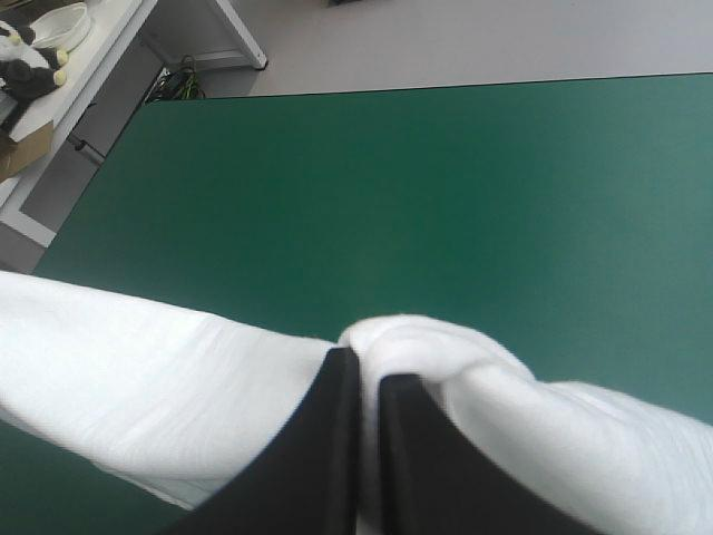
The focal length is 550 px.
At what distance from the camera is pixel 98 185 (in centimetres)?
89.3

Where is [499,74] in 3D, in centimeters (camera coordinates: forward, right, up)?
(178.2, 46.4, 54.0)

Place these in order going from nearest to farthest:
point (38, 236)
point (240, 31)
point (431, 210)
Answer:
1. point (431, 210)
2. point (38, 236)
3. point (240, 31)

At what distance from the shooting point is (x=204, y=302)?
657mm

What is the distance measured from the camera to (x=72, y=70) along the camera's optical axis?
1.291 meters

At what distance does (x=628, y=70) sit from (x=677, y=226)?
1.294m

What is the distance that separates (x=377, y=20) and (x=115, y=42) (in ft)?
3.832

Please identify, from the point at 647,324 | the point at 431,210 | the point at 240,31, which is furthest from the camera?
the point at 240,31

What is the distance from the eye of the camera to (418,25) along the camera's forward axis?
2.103 m

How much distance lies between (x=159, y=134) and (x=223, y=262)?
0.338 metres

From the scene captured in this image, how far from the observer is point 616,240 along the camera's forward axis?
1.615 ft

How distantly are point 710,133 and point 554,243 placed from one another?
0.174 m

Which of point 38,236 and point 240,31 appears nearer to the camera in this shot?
point 38,236

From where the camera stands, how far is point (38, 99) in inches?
50.07

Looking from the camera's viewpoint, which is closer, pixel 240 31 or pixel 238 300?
pixel 238 300

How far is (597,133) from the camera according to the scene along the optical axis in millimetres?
561

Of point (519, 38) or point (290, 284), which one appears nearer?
point (290, 284)

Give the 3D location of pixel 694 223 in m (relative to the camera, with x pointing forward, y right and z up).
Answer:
(0.472, 0.288, 0.016)

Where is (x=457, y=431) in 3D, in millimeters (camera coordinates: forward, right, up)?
(84, 15, -29)

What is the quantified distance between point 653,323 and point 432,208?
0.239m

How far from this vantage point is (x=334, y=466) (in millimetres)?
75

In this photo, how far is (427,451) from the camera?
78 millimetres

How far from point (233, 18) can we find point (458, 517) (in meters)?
2.416
